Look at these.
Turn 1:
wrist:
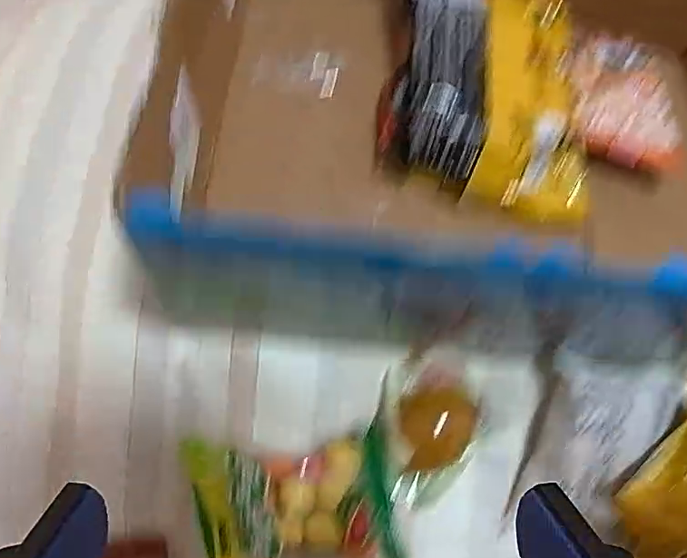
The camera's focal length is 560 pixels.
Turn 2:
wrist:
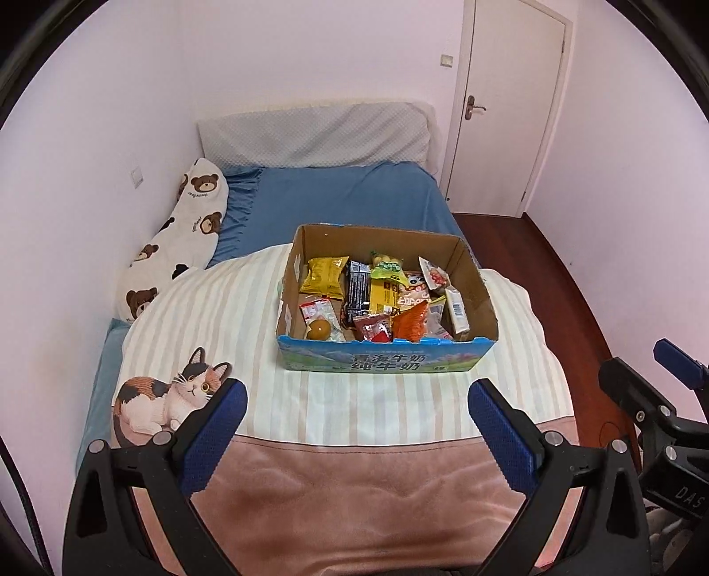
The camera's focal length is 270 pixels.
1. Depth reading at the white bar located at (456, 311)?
approximately 0.466 m
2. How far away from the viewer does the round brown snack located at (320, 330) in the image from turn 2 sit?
approximately 0.448 m
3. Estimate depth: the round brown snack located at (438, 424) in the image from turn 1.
approximately 0.230 m
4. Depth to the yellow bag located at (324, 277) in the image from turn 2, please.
approximately 0.518 m
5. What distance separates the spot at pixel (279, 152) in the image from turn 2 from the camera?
approximately 1.553 m
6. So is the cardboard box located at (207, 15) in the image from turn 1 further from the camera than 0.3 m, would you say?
no
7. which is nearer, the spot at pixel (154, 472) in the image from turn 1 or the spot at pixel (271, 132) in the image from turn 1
the spot at pixel (154, 472) in the image from turn 1
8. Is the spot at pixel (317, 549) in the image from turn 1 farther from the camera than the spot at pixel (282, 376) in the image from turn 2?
no
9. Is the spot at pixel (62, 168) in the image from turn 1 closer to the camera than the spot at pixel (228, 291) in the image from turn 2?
yes
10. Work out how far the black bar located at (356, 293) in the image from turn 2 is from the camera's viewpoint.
approximately 0.503 m
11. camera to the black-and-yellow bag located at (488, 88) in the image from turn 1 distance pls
approximately 0.259 m
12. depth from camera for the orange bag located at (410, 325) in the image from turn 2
approximately 0.427 m
